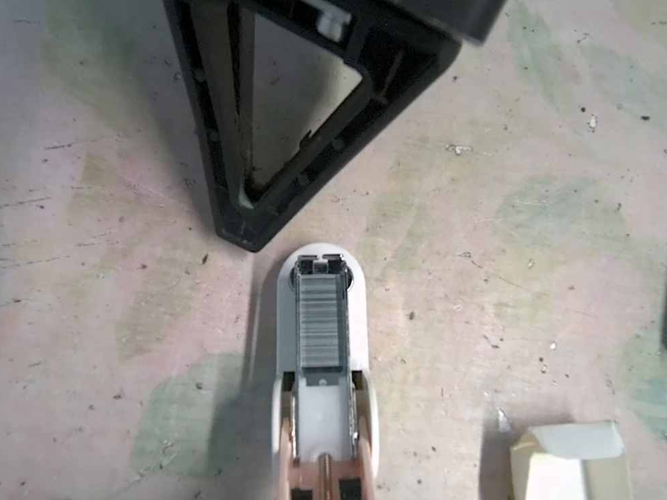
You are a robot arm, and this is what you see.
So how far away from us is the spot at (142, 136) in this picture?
15.4 centimetres
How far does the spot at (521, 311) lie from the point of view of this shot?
15.8 centimetres
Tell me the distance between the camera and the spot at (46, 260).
13.9 centimetres
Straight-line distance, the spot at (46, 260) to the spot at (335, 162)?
9.6 centimetres
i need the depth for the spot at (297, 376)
11.8 centimetres
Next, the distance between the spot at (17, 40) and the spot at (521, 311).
18.8 centimetres
